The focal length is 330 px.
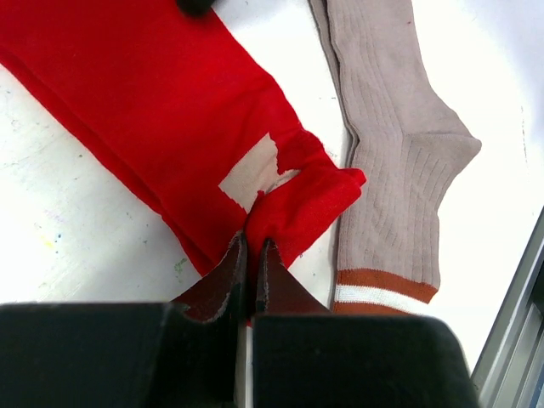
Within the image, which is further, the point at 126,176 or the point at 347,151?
the point at 347,151

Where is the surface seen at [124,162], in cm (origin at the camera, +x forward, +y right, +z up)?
(13.5, -5.9, 1.8)

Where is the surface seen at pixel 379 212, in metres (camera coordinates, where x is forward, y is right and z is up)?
(0.193, 0.063, -0.004)

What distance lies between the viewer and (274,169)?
16.2cm

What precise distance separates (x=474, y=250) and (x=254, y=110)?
0.669ft

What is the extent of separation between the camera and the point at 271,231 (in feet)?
0.473

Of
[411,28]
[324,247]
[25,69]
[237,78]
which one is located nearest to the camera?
[25,69]

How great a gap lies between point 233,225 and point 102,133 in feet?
0.216

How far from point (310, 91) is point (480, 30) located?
0.197 metres

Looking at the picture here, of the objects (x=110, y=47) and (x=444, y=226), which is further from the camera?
(x=444, y=226)

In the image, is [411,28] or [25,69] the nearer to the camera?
[25,69]

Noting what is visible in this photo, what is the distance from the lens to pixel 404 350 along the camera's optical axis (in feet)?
0.101

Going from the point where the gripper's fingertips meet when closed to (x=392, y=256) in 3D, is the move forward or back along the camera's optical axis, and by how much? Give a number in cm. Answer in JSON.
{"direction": "forward", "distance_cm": 4.9}

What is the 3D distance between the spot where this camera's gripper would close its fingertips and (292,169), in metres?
0.042

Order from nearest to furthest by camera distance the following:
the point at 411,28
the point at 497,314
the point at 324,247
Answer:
the point at 324,247 < the point at 411,28 < the point at 497,314

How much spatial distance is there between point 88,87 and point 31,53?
0.021 meters

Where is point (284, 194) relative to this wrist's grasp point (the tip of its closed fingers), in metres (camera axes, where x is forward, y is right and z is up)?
(0.003, 0.012, 0.023)

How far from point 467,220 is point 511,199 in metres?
0.068

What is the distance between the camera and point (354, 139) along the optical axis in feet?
0.627

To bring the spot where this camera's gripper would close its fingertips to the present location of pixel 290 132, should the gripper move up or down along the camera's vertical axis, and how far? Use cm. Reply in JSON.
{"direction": "up", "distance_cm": 5.4}

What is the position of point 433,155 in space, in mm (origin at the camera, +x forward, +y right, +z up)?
(211, 103, 33)

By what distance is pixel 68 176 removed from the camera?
12.8 centimetres

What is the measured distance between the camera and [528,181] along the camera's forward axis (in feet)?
0.981

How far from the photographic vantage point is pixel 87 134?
5.15 inches

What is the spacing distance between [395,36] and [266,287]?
0.656 ft

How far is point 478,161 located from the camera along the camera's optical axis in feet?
0.863

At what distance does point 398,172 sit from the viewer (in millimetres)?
201
